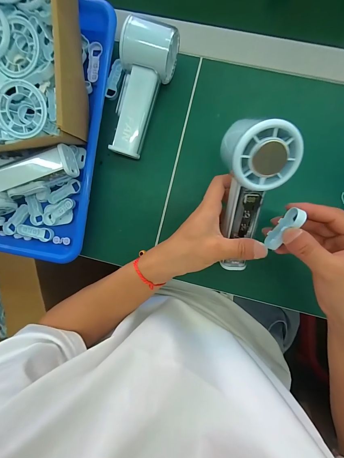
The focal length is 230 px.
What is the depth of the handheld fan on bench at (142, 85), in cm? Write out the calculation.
Edges: (152, 20), (128, 157)
True span: about 17.0 cm
Apparent span = sqrt((152 - 128)^2 + (157 - 20)^2) = 139 px
Depth = focal length * true span / apparent span = 230 * 17.0 / 139 = 28.1 cm
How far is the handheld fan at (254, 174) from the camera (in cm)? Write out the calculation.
Edges: (252, 119), (252, 237)
True span: about 11.8 cm
Apparent span = 237 - 119 = 118 px
Depth = focal length * true span / apparent span = 230 * 11.8 / 118 = 23.0 cm
